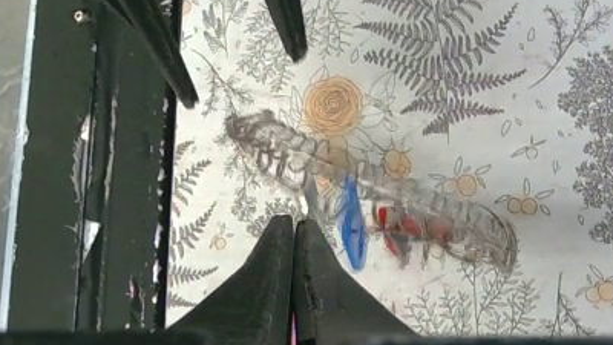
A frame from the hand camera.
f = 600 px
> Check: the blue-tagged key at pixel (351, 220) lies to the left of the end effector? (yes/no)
No
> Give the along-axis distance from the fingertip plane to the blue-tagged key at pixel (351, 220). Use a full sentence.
Counting only the direction the gripper points, the blue-tagged key at pixel (351, 220) is ahead of the jaw tips by 13.0 centimeters.
